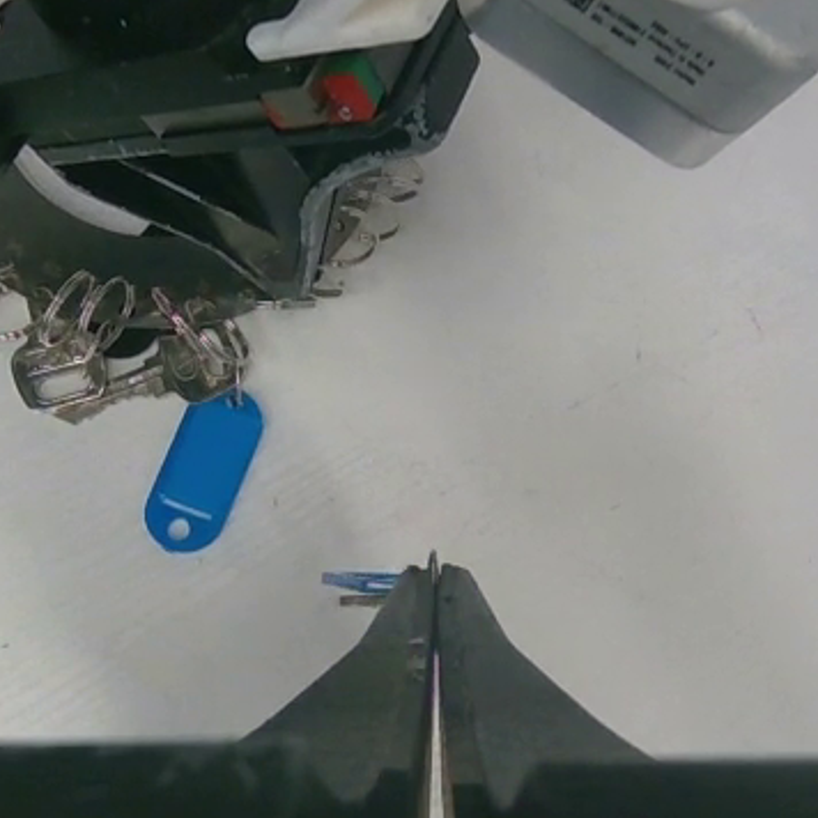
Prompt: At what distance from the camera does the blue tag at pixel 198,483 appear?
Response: Approx. 9.7 inches

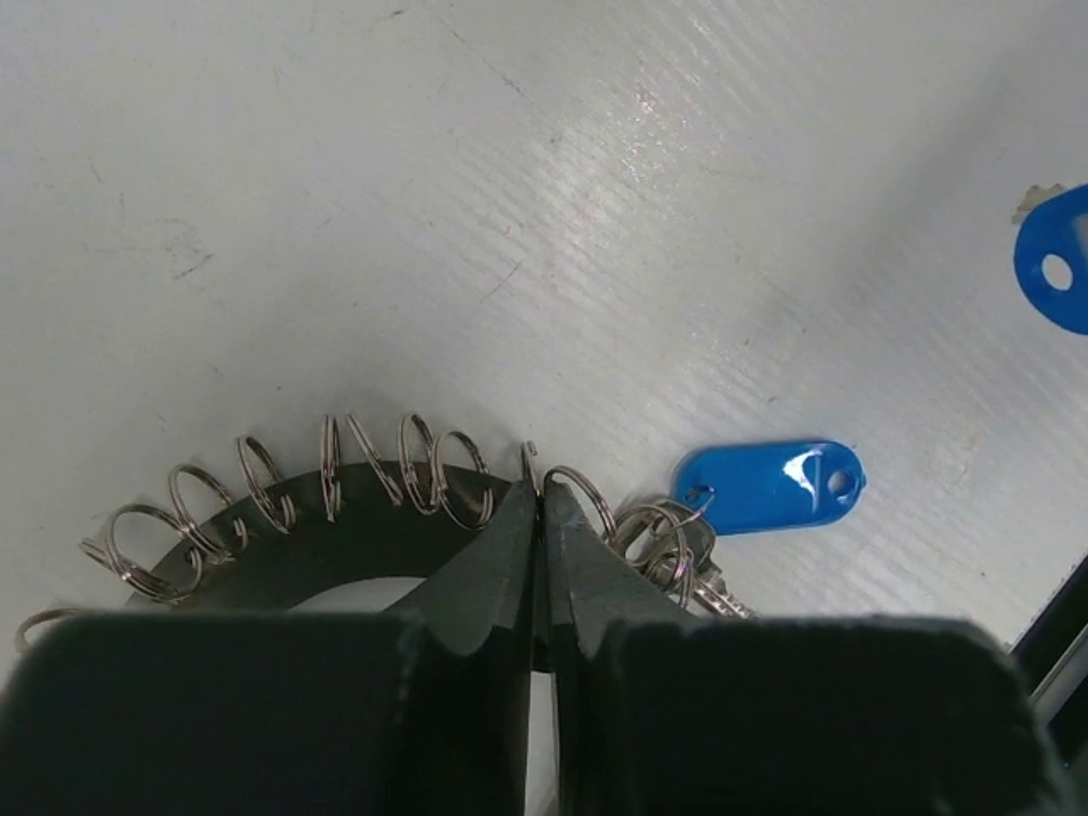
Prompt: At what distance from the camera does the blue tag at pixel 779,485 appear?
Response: Approx. 6.4 inches

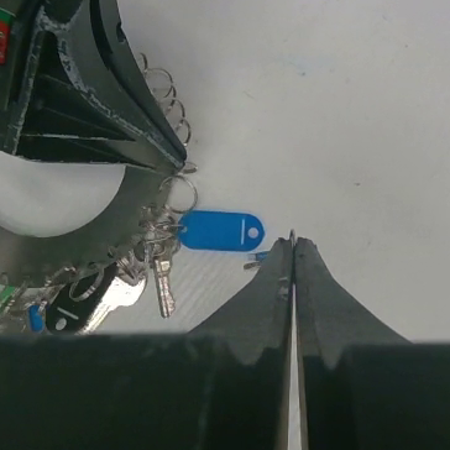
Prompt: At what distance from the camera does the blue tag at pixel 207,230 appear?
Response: Approx. 10.7 inches

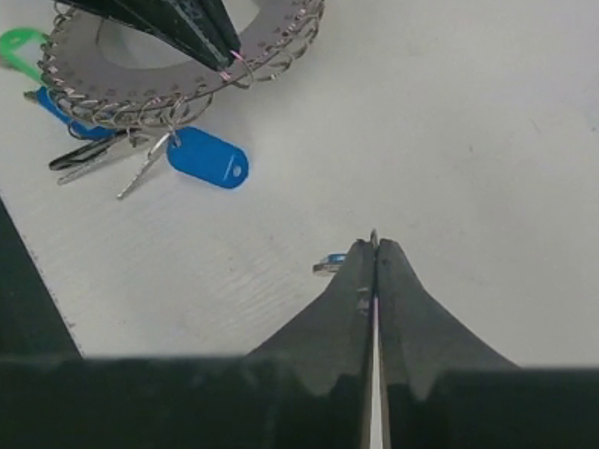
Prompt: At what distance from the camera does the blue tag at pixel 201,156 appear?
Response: Approx. 11.4 inches

